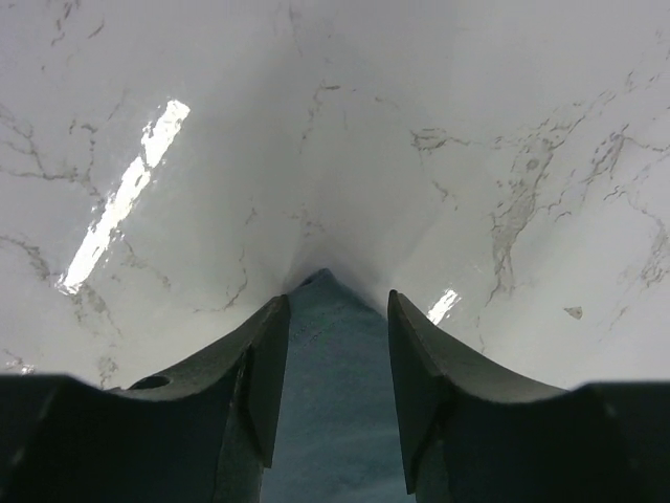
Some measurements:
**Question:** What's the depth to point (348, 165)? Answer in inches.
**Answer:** Point (348, 165) sits about 5.4 in away.

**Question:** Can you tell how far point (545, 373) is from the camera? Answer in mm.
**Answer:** About 198 mm from the camera.

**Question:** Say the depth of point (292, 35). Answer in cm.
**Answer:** I'd estimate 11.7 cm.

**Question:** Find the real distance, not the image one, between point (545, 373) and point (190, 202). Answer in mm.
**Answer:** My estimate is 178 mm.

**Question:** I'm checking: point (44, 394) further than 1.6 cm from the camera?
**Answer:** yes

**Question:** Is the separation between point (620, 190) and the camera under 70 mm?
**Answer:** no

